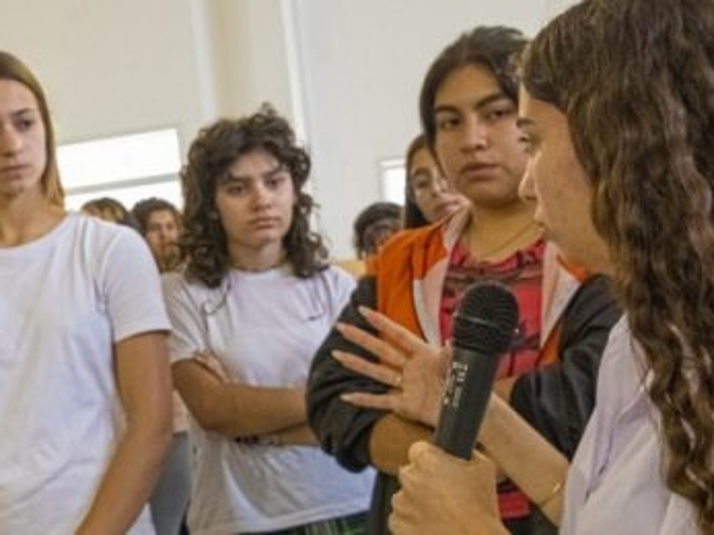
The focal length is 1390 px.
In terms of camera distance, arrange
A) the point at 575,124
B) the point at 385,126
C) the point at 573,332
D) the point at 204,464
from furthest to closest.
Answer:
the point at 385,126 > the point at 204,464 > the point at 573,332 > the point at 575,124

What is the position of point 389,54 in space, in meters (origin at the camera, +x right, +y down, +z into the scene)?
(0.21, -1.39, 9.08)

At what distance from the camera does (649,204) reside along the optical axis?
1.04 metres

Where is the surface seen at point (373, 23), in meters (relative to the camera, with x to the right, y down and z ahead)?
(0.11, -1.60, 9.11)

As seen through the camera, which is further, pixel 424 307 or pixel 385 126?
pixel 385 126

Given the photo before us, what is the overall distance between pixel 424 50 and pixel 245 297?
649 centimetres

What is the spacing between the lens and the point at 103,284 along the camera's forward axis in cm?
228

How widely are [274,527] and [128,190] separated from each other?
274 inches

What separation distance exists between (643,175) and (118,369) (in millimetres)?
1397

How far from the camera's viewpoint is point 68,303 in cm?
224

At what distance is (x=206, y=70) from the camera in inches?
355

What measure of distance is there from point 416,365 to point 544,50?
1.95 feet

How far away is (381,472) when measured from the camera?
1.91 metres

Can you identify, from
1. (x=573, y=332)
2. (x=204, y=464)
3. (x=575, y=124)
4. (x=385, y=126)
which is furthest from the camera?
(x=385, y=126)

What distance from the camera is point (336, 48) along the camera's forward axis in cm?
918

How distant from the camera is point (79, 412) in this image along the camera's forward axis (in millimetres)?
2234

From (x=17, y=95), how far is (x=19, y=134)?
3.1 inches

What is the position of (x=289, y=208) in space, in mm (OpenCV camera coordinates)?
(-137, -118, 2796)

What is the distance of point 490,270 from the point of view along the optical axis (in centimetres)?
192

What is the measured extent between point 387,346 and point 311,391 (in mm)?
313

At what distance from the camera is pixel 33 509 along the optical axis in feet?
7.14

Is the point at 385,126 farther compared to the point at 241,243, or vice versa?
the point at 385,126

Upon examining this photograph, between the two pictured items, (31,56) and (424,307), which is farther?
(31,56)
